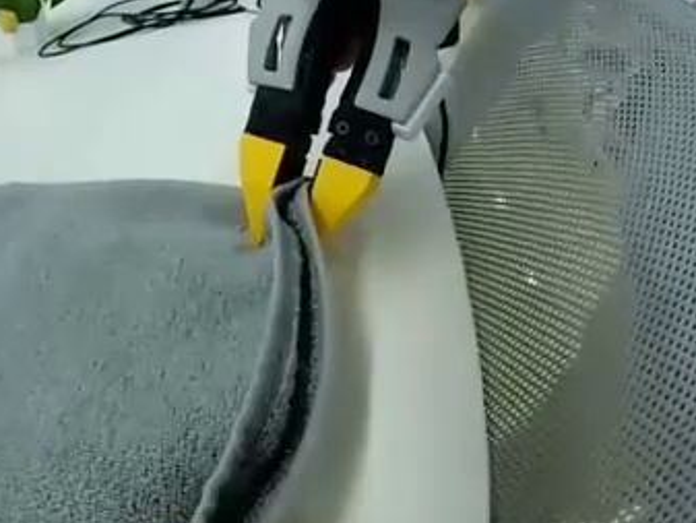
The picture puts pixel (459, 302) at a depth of 0.188 meters.
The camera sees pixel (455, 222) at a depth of 0.230 meters.
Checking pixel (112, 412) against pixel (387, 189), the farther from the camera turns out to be pixel (387, 189).
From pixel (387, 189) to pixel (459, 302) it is 0.081 meters.
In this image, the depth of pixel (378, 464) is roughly 0.133 meters.
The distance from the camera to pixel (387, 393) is 0.153 meters.
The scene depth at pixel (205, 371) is 0.134 meters.
